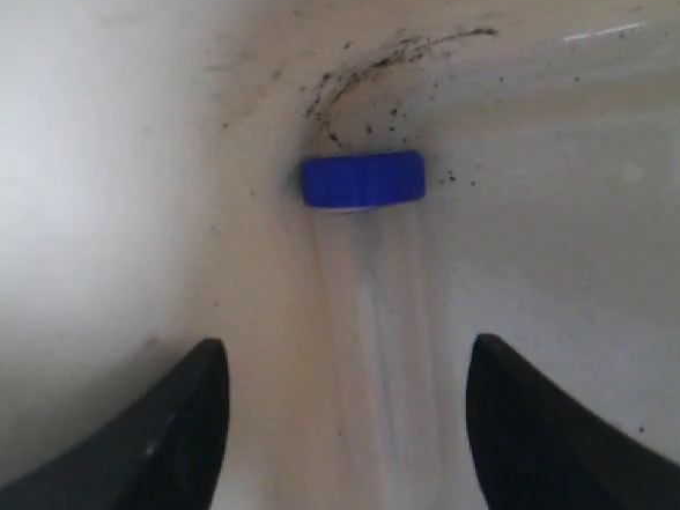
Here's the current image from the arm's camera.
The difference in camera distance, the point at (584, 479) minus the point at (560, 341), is -94 millimeters.
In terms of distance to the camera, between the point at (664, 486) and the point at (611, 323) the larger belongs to the point at (611, 323).
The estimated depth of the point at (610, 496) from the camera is 66 millimeters.
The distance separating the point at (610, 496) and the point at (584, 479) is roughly 5 millimeters.
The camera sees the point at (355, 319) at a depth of 183 millimeters.
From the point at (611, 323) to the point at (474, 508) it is 79 millimeters.
